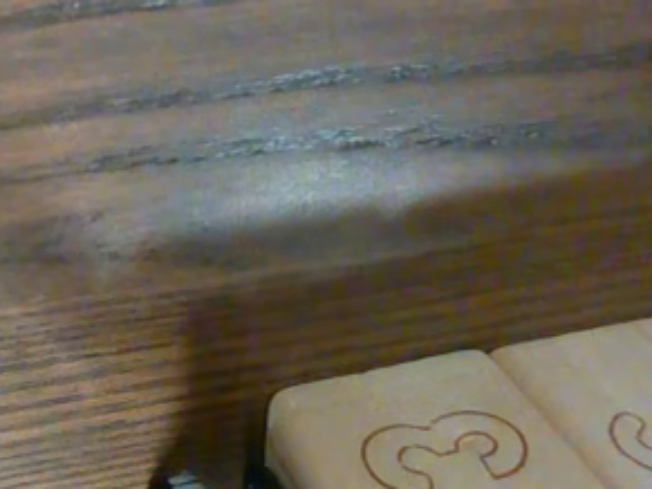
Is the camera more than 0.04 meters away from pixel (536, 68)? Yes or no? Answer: Yes.
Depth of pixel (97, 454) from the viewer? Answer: 0.084 meters.
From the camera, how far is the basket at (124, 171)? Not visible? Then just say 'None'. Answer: None
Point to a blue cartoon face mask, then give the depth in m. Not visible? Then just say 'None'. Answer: None
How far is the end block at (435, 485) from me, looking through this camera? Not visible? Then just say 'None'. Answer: 0.080 meters.
